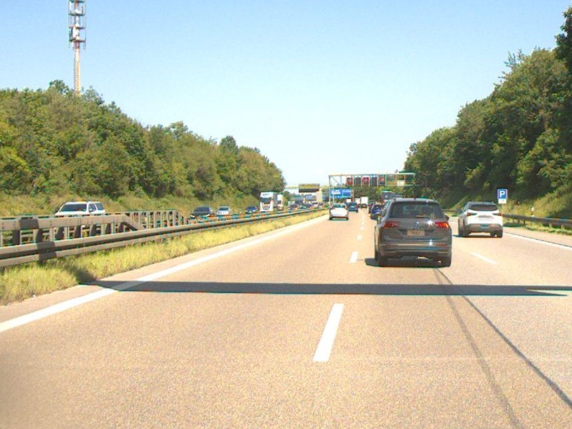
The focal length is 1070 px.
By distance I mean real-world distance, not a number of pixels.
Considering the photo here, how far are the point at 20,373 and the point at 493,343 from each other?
16.6 ft

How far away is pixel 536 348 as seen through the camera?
1136 centimetres

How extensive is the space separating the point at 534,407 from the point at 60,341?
576 centimetres

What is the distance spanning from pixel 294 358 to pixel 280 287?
9.07m

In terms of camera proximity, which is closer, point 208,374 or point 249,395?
point 249,395

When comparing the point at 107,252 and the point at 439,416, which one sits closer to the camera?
the point at 439,416

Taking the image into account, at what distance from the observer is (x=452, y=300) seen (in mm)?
16949

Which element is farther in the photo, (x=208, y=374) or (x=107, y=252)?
(x=107, y=252)

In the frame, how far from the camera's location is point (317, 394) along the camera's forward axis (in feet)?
28.4

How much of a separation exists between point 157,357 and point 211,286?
8928mm

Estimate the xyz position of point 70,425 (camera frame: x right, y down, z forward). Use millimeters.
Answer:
(-1464, 1370, 7482)

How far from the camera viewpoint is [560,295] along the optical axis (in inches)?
706

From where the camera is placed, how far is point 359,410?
804cm

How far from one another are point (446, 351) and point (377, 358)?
0.86 m

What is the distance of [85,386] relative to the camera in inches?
358

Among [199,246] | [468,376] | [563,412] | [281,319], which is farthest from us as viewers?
[199,246]

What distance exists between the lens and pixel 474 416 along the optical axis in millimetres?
7770

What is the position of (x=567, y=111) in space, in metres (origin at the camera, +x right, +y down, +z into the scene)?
(18.39, -6.41, 69.06)

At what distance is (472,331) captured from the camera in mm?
12898

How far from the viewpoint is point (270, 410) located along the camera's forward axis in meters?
8.06

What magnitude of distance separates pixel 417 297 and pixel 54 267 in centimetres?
690

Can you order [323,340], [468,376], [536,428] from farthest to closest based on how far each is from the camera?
[323,340] > [468,376] > [536,428]

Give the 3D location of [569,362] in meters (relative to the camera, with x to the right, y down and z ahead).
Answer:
(2.76, 1.38, 10.27)
